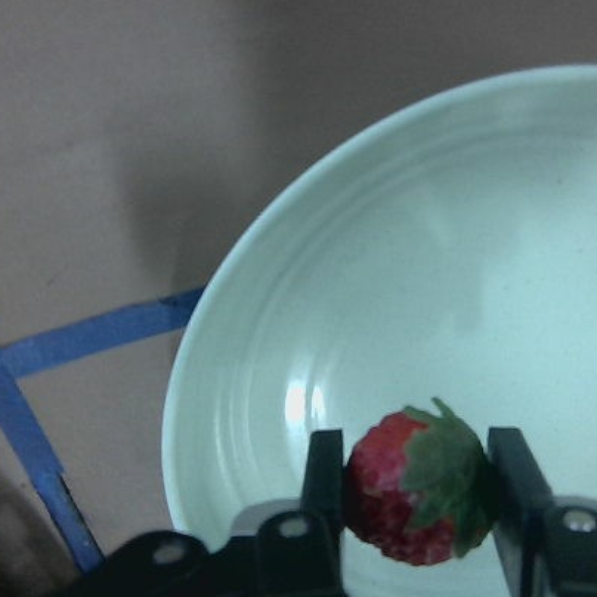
fingertip distance (the plate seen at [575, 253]): 7 cm.
